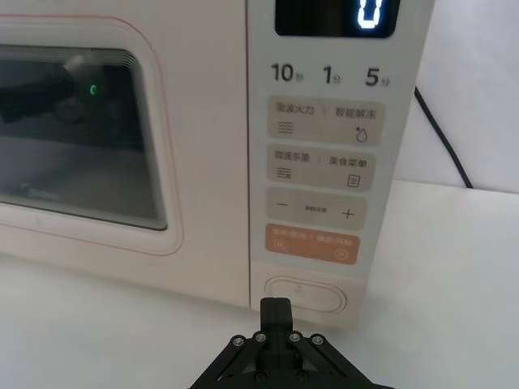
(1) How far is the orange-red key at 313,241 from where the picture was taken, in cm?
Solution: Around 21cm
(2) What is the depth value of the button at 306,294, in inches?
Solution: Around 9in
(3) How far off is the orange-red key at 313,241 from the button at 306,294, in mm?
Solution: Around 49mm
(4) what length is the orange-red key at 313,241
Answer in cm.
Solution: Around 6cm
